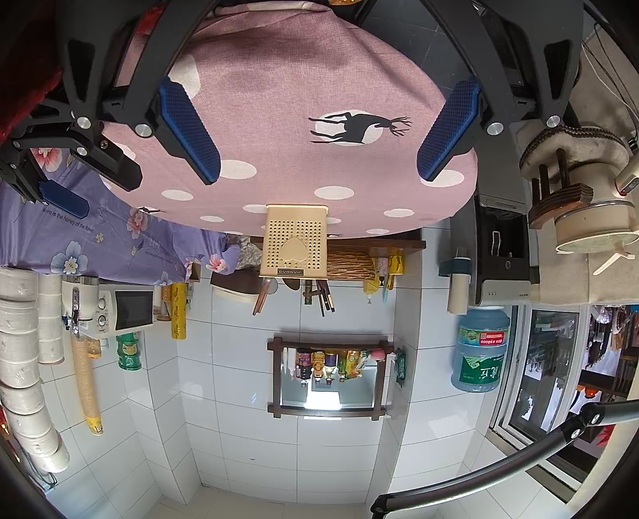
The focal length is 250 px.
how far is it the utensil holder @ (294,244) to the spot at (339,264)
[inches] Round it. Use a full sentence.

The distance separating the utensil holder @ (294,244) and the spot at (339,264) is roughly 24in.

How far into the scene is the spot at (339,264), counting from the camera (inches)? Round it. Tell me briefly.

The camera depth at the spot at (339,264) is 42in.

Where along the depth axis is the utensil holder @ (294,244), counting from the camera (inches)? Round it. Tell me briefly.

Measured from the camera, the utensil holder @ (294,244) is 20in away.

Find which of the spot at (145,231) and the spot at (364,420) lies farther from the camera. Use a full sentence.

Between the spot at (145,231) and the spot at (364,420), the one lying at greater depth is the spot at (364,420).

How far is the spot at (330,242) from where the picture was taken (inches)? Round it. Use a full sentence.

Along the camera's viewing axis, the spot at (330,242) is 41in out.

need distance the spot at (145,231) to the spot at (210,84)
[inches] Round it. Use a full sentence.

The direct distance between the spot at (145,231) and the spot at (210,84) works out to 39in.

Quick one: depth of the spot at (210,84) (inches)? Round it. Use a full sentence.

The distance between the lens and the spot at (210,84) is 6in.

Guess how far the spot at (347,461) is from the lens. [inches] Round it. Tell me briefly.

From the lens, the spot at (347,461) is about 52in away.

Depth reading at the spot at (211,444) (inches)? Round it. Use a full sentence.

The picture puts the spot at (211,444) at a depth of 53in.

